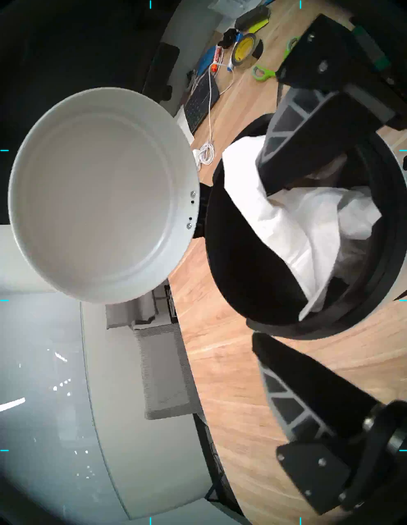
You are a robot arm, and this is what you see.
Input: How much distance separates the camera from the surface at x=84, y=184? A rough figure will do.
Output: 6 inches
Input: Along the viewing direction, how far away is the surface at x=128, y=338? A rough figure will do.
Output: 91 inches
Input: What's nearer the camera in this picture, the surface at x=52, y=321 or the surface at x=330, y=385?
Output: the surface at x=330, y=385
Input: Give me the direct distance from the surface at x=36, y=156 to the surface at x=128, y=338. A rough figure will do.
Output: 100 inches
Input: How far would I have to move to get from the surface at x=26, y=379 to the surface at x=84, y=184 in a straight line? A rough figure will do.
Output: 103 inches
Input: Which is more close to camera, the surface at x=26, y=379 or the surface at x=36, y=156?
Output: the surface at x=36, y=156
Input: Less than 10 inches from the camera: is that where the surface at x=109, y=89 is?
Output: yep
